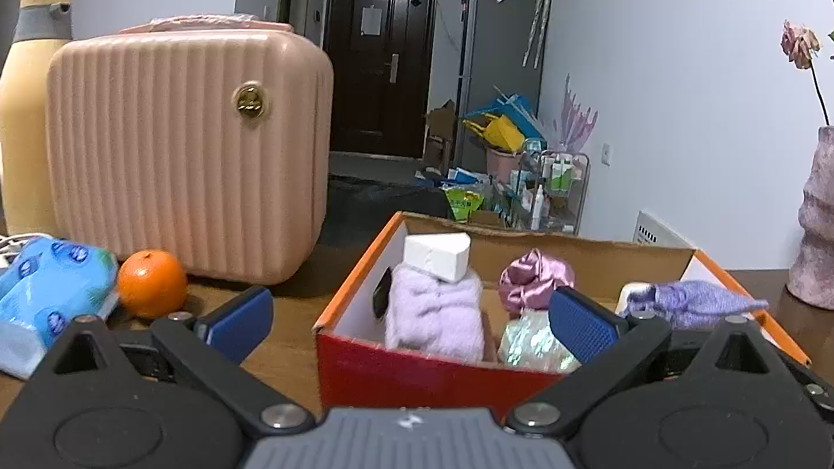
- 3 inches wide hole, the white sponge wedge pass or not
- Yes
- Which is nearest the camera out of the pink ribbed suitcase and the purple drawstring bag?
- The purple drawstring bag
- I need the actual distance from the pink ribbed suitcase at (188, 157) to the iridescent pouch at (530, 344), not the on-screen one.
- Roughly 12.0 inches
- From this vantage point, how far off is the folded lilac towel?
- Roughly 9.6 inches
